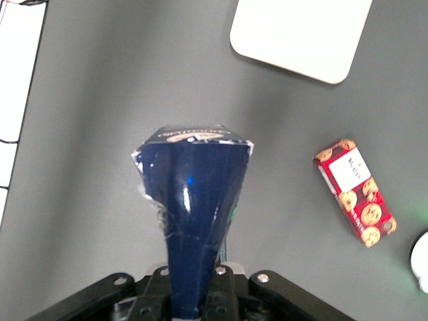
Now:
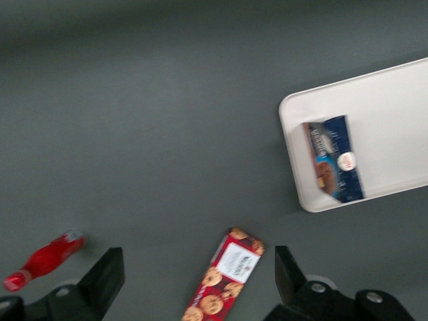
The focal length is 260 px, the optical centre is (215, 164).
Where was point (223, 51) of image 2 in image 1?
[105, 91]
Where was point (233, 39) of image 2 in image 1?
[113, 79]
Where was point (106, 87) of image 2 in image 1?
out of view
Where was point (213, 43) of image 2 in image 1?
[95, 85]
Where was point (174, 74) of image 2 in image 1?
[64, 118]
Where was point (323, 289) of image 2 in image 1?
on the gripper
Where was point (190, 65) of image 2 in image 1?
[78, 108]
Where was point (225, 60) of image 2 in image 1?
[110, 99]
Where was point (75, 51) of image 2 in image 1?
out of view
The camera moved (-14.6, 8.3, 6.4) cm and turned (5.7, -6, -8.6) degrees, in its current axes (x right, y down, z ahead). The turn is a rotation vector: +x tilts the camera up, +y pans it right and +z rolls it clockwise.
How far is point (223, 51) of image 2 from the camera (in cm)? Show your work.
Same point in image 1: (105, 91)
Lens distortion: small
Corrected for the turn = (105, 91) rotated by (-5.7, 6, 8.6) degrees = (147, 108)
Shift in x = 147 - 223 = -76 px
Pixels from centre = 147 - 215 = -68 px
Depth = (focal length × move right - pixels from centre × move ahead) / shift = (260 × (-14.6) - (-68) × 6.4) / (-76) = (-3796 - (-435.2)) / (-76) = -3360.8 / (-76) = 44.2 cm
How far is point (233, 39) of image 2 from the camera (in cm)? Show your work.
Same point in image 1: (113, 79)
Lens distortion: small
Corrected for the turn = (113, 79) rotated by (-5.7, 6, 8.6) degrees = (157, 98)
Shift in x = 157 - 233 = -76 px
Pixels from centre = 157 - 215 = -58 px
Depth = (focal length × move right - pixels from centre × move ahead) / shift = (260 × (-14.6) - (-58) × 6.4) / (-76) = (-3796 - (-371.2)) / (-76) = -3424.8 / (-76) = 45.1 cm
